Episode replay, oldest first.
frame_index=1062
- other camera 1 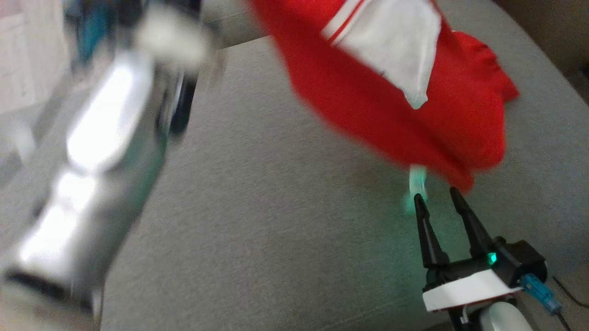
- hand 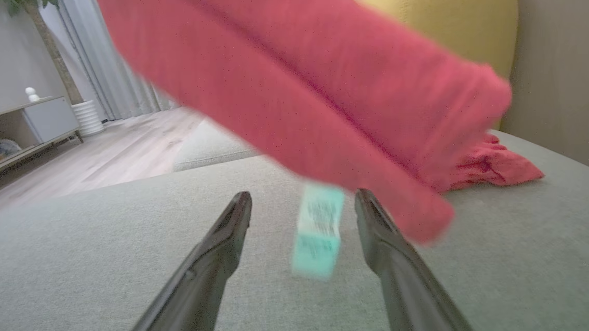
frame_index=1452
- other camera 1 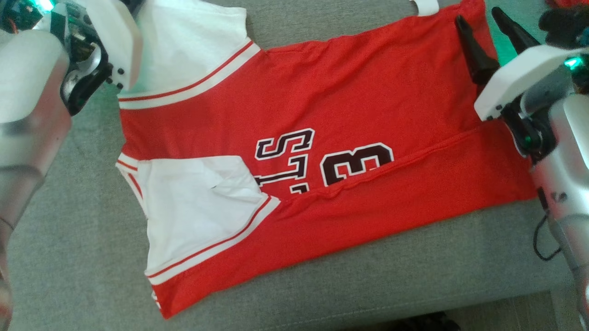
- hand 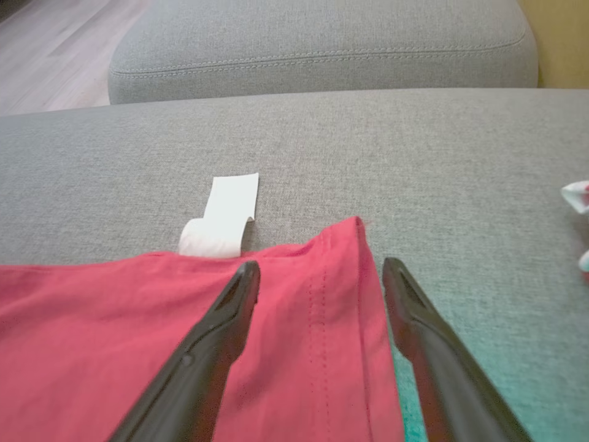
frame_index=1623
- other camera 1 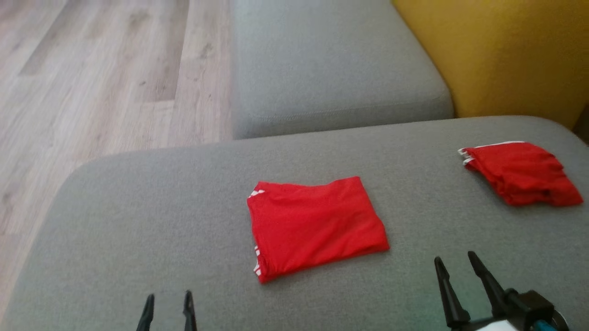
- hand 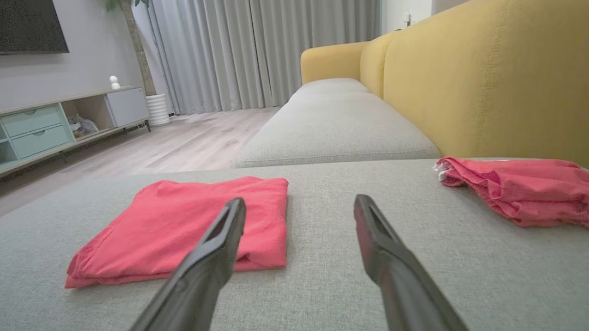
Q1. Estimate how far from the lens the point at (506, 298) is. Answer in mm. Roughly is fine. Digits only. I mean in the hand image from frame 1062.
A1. 173

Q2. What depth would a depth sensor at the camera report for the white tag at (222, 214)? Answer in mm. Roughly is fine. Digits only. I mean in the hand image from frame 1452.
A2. 150

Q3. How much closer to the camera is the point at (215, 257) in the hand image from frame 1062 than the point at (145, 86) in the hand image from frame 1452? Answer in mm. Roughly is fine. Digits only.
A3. 313

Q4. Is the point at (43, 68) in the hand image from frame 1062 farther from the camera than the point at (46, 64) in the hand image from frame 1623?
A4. yes

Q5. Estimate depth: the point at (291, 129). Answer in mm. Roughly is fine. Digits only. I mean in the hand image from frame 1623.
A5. 832

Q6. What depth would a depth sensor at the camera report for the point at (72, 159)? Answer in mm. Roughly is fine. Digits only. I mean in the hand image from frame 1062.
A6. 2171

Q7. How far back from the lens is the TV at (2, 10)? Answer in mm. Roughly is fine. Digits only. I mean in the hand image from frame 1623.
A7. 1849

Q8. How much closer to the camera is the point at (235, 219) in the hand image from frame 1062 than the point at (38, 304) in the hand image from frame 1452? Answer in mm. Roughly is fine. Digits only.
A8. 26

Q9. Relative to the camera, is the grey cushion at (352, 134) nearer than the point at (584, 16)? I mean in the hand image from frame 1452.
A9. yes

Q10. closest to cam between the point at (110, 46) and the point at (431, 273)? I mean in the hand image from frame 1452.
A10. point at (431, 273)

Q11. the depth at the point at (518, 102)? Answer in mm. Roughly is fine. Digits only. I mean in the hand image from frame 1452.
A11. 199

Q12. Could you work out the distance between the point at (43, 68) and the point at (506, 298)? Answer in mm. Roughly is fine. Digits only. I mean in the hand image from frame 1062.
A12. 3886

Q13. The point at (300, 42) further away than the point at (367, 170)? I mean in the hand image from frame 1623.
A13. yes

